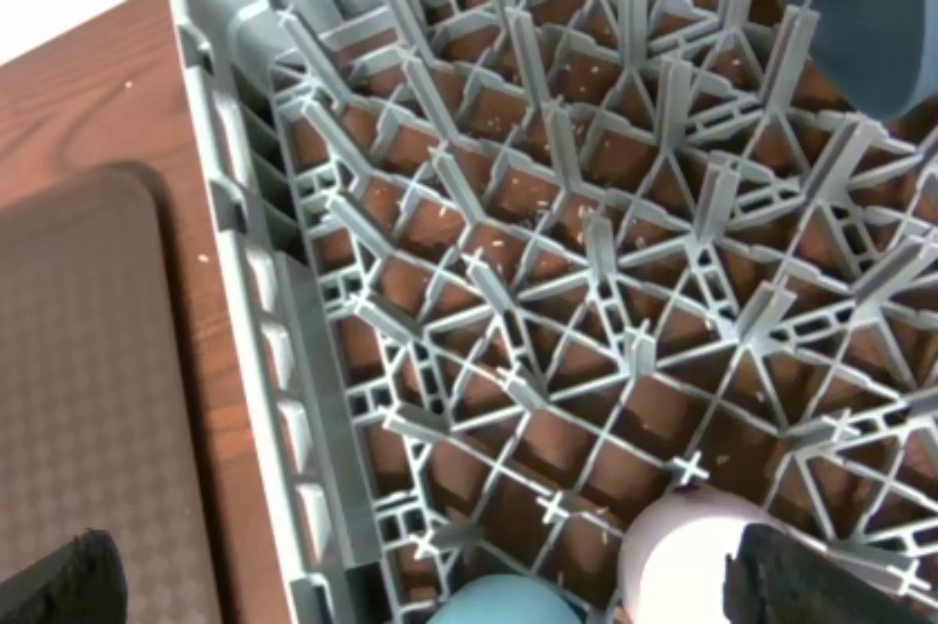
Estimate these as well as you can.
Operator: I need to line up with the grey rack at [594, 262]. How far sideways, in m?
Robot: Probably 0.085 m to the right.
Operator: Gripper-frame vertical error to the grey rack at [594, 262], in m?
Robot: Shift 0.046 m down.
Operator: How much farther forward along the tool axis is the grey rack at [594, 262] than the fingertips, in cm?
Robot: I'd say 25.7 cm.
